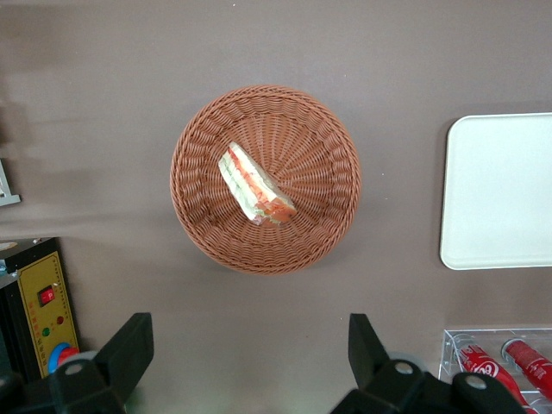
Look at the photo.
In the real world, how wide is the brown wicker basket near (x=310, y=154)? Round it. 11 inches.
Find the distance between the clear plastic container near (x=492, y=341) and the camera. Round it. 25 inches.
